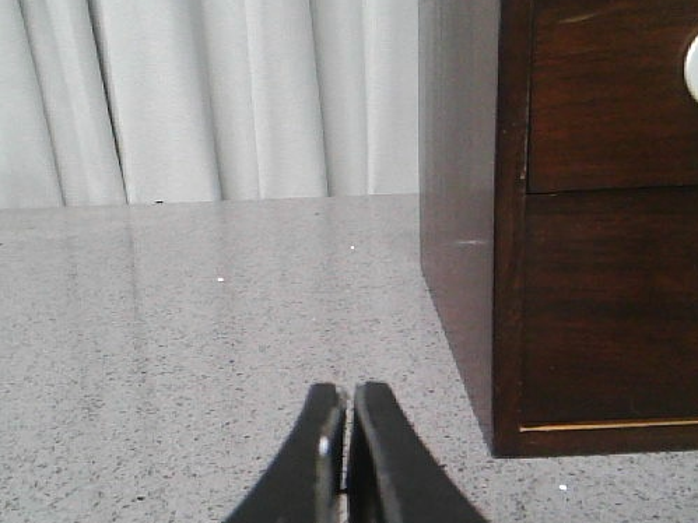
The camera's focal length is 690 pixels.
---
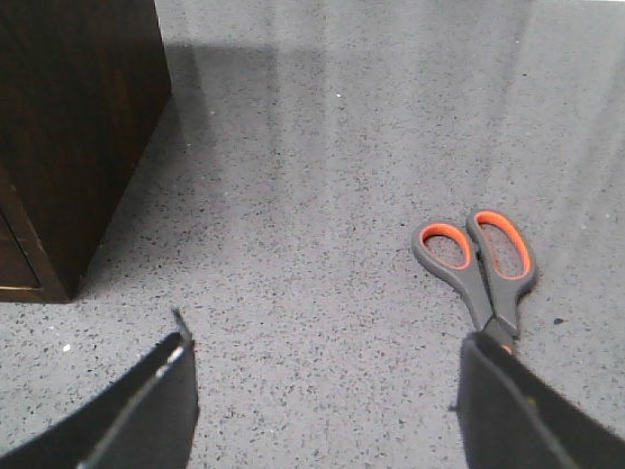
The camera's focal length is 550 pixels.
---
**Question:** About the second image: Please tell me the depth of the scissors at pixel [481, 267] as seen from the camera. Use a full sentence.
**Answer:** The depth at the scissors at pixel [481, 267] is 0.360 m.

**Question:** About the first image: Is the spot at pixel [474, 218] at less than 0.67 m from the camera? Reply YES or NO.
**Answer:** YES

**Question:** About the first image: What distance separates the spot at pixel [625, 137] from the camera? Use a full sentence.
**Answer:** The camera is separated from the spot at pixel [625, 137] by 0.261 m.

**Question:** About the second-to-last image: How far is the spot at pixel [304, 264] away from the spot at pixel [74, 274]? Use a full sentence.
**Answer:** The distance of the spot at pixel [304, 264] from the spot at pixel [74, 274] is about 0.185 m.

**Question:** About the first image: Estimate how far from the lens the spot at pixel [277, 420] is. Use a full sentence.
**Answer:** The spot at pixel [277, 420] lies at roughly 0.342 m from the camera.

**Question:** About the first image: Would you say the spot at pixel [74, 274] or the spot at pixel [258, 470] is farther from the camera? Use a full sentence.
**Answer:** Of the spot at pixel [74, 274] and the spot at pixel [258, 470], the one farther from the camera is the spot at pixel [74, 274].

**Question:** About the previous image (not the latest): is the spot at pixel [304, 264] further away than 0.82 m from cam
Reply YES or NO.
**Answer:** NO

